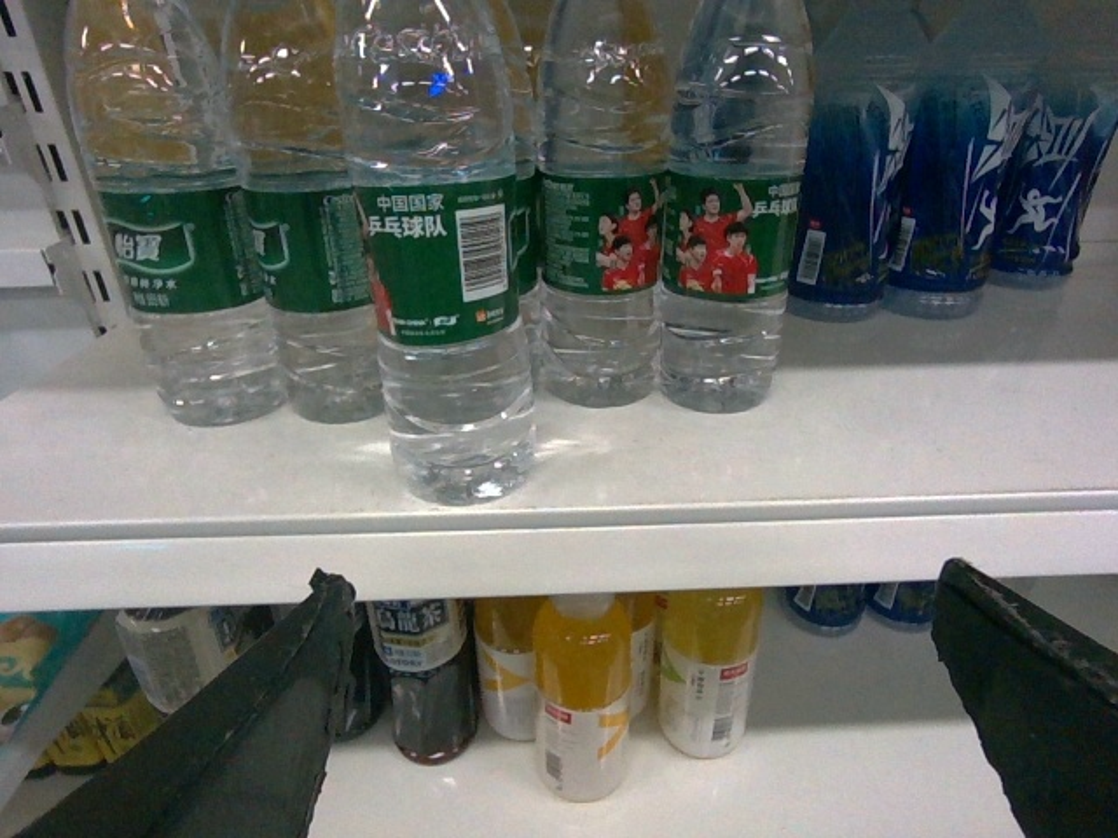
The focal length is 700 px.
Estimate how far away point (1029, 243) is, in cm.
51.8
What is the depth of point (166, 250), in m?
0.303
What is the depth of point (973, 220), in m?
0.450
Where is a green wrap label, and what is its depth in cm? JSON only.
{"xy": [727, 227], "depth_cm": 31.0}
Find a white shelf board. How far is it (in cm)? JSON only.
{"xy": [910, 444], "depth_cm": 33.3}
